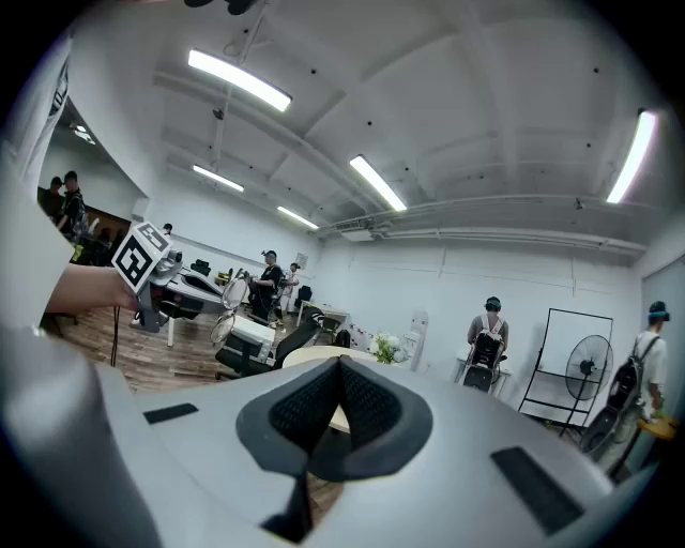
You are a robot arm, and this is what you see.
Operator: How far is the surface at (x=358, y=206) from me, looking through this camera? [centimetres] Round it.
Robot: Approximately 370 centimetres.
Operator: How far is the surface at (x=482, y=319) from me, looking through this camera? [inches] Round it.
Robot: 58 inches or so.
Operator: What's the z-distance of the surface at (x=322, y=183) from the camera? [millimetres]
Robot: Maybe 3180 millimetres.
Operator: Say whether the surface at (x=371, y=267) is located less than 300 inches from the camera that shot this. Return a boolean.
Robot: true
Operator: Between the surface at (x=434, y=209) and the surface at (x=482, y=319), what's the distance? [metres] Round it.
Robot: That's roughly 2.15 metres.
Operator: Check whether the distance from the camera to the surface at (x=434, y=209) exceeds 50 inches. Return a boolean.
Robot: true
